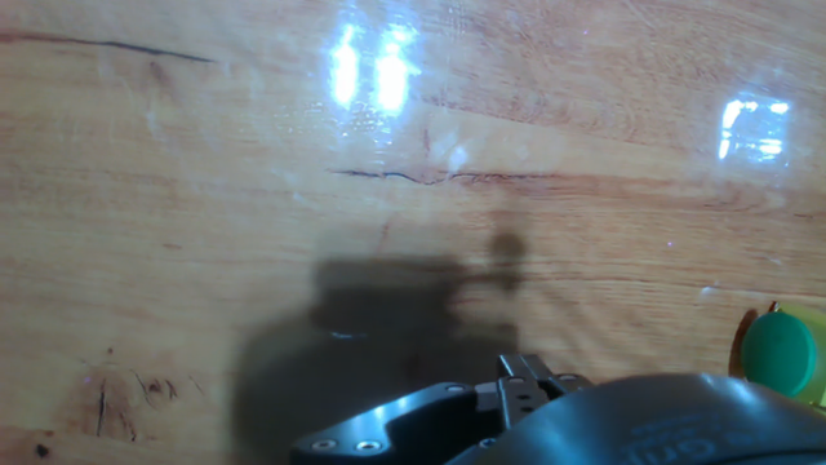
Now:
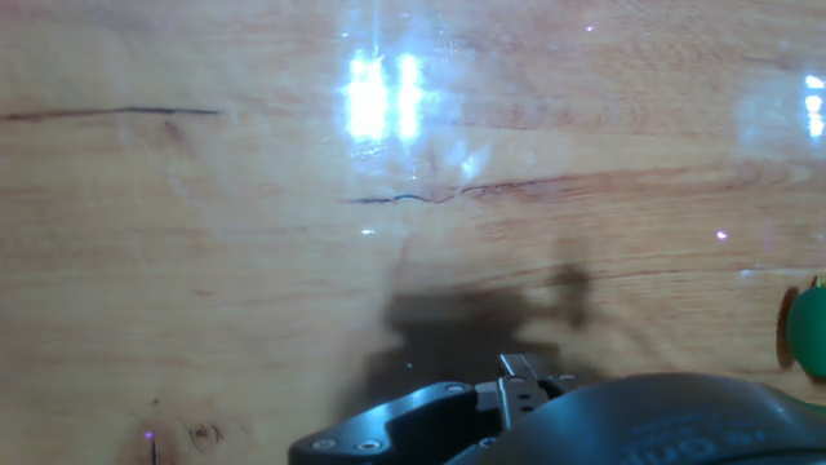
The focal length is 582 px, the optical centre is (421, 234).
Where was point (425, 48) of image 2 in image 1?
[432, 24]
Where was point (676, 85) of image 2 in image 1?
[673, 99]
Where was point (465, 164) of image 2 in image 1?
[458, 149]
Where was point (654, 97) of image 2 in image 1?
[650, 107]
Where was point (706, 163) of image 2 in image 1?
[690, 179]
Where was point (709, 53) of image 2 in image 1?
[708, 72]
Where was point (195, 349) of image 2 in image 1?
[156, 303]
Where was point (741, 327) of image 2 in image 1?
[699, 341]
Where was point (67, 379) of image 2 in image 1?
[15, 319]
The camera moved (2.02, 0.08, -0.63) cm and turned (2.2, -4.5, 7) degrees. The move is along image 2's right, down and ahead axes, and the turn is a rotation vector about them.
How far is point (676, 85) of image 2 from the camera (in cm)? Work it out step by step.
Match in image 1: (673, 99)
Lens distortion: small
With the camera's turn undone = (673, 99) rotated by (-2.2, 4.5, -7) degrees = (709, 85)
Shift in x = 709 - 676 = 33 px
Pixels from centre = 709 - 421 = 288 px
Depth = (focal length × move right - pixels from centre × move ahead) / shift = (582 × 2.02 - 288 × (-0.63)) / 33 = (1175.64 - (-181.44)) / 33 = 1357.08 / 33 = 41.1 cm
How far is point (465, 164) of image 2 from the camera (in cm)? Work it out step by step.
Match in image 1: (458, 149)
Lens distortion: small
With the camera's turn undone = (458, 149) rotated by (-2.2, 4.5, -7) degrees = (494, 164)
Shift in x = 494 - 465 = 29 px
Pixels from centre = 494 - 421 = 73 px
Depth = (focal length × move right - pixels from centre × move ahead) / shift = (582 × 2.02 - 73 × (-0.63)) / 29 = (1175.64 - (-45.99)) / 29 = 1221.63 / 29 = 42.1 cm
